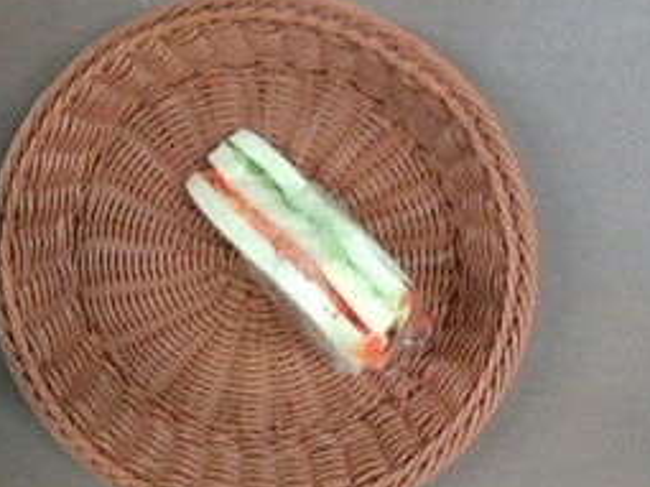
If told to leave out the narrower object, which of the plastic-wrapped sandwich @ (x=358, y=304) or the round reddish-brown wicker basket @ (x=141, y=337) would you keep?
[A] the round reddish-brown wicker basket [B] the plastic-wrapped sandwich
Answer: [A] the round reddish-brown wicker basket
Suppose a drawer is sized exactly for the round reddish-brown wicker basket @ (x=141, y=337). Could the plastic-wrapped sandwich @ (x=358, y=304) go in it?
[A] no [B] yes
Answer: [B] yes
